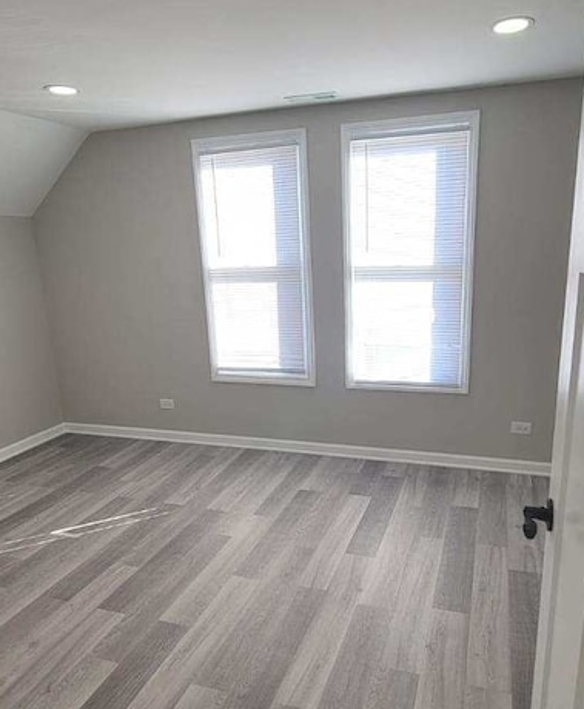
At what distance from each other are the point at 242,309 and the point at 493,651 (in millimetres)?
2793

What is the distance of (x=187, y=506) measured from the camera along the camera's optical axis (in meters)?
3.22

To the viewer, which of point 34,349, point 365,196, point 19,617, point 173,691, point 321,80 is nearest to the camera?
point 173,691

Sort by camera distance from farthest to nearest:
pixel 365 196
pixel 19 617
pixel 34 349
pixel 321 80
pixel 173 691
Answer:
pixel 34 349 > pixel 365 196 > pixel 321 80 > pixel 19 617 > pixel 173 691

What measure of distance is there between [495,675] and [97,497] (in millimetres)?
2614

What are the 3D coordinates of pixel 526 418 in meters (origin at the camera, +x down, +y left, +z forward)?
(0.44, -1.56, 3.34)

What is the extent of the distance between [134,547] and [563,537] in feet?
7.89

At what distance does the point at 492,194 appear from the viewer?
3195 millimetres

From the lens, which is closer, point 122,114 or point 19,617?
point 19,617

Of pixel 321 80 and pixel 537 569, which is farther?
pixel 321 80

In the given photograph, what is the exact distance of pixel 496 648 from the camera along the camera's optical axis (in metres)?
1.92

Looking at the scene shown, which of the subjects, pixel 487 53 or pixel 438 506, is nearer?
pixel 487 53

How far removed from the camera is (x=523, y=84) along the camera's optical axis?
9.99 feet

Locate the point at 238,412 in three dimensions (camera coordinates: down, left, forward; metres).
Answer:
(0.48, 0.41, 4.12)

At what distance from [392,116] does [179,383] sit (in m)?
2.48

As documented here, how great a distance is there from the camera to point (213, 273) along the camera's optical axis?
13.1 feet

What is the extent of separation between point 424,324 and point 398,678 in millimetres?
2262

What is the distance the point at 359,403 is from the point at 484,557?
1.49 meters

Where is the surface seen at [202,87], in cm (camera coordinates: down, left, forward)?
(-143, 47, 298)

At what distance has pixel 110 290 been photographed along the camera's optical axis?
4.32 m

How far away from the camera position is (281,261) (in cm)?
379

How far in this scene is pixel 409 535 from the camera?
2731 millimetres

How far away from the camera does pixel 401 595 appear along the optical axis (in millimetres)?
2256
